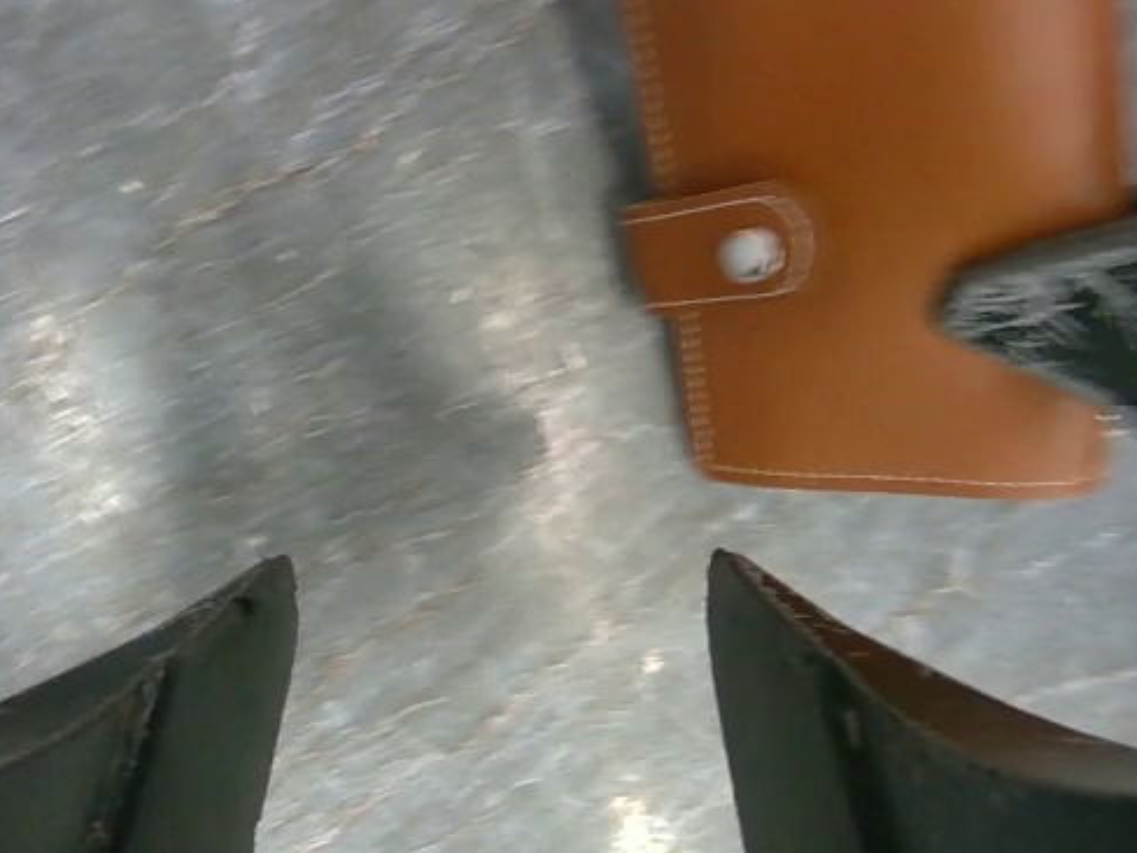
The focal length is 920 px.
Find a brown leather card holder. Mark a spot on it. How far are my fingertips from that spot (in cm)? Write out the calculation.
Where the fingertips would meet: at (497, 585), depth ≈ 14.9 cm
Brown leather card holder: at (877, 89), depth ≈ 14.3 cm
Forward = object depth − fingertip depth = 14.3 − 14.9 = -0.6 cm
Right of the fingertips ≈ 6.0 cm
Down from the fingertips ≈ -7.9 cm
Distance = √(forward² + right² + down²) = √((-0.6)² + 6.0² + (-7.9)²) = 9.9 cm
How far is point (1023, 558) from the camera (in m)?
0.234
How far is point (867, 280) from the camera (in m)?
0.160
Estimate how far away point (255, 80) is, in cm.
16.3
